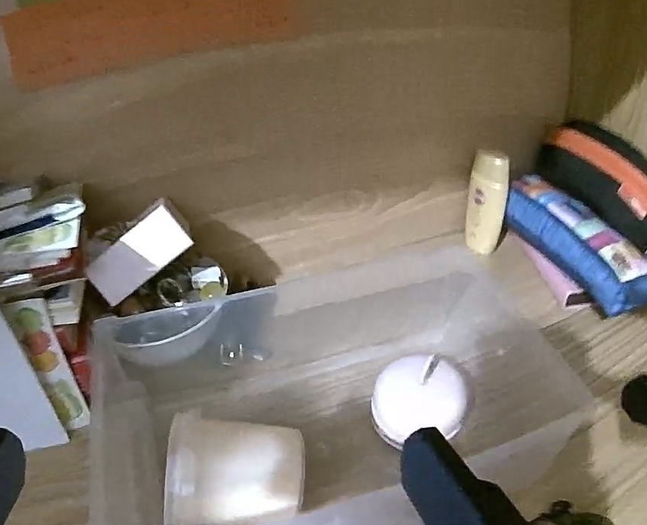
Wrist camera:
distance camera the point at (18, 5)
Relative to the camera, the point at (18, 5) sits at a depth of 239 mm.
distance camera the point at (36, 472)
Relative to the camera, the point at (36, 472) sits at a depth of 253 mm.
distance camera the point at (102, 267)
Relative to the camera, the point at (102, 267) sits at a depth of 290 mm.
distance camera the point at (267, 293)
Relative to the camera, the point at (267, 293) sits at a depth of 303 mm.
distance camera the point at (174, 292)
Relative to the camera, the point at (174, 292) sits at a depth of 322 mm.
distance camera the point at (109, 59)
Relative to the camera, the point at (109, 59) sits at a depth of 288 mm.
